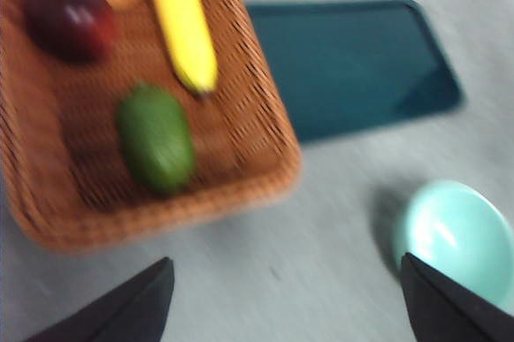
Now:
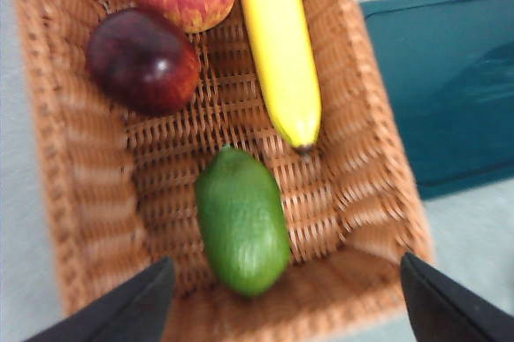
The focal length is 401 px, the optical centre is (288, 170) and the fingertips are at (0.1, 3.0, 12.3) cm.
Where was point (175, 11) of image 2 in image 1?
out of view
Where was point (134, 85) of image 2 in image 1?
[64, 27]
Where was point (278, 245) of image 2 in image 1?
[186, 151]
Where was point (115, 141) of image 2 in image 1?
[46, 86]
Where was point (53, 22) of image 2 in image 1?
out of view
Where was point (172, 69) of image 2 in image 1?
[97, 20]
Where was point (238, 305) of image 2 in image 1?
[156, 198]
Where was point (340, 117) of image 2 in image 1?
[231, 74]
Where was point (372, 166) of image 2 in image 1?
[255, 102]
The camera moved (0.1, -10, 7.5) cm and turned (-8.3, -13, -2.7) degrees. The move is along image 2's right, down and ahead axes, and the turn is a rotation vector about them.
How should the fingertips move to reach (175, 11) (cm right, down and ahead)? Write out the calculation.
Same point in image 1: out of view, so can't triangulate
Depth ~ 23.8 cm
Right of the camera = (x - centre x) * depth / focal length = (175 - 288) * 23.8 / 401 = -6.7 cm
Down from the camera = (y - centre y) * depth / focal length = (11 - 170) * 23.8 / 401 = -9.4 cm
Offset = (right, down, depth) - fingertips = (-6.7, -9.4, 23.8) - (0.1, 3.0, 12.3) = (-6.8, -12.4, 11.5) cm
Between the fingers? no
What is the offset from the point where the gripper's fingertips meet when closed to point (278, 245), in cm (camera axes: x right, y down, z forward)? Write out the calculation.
Same point in image 1: (186, 151)
Lens distortion: small
Without the rotation = (186, 151) rotated by (8.3, 13, 2.7) degrees = (281, 91)
Shift in y = 91 - 245 = -154 px
Pixels from centre = 91 - 170 = -79 px
Depth = (focal length * move down - pixels from centre * move ahead) / shift = (401 * (-10) - (-79) * 7.5) / (-154) = (-4010 - (-592.5)) / (-154) = -3417.5 / (-154) = 22.2 cm
Right of the camera = (x - centre x) * depth / focal length = (278 - 288) * 22.2 / 401 = -0.6 cm
Down from the camera = (y - centre y) * depth / focal length = (245 - 170) * 22.2 / 401 = 4.2 cm
Offset = (right, down, depth) - fingertips = (-0.6, 4.2, 22.2) - (0.1, 3.0, 12.3) = (-0.7, 1.2, 9.9) cm
Between the fingers? no
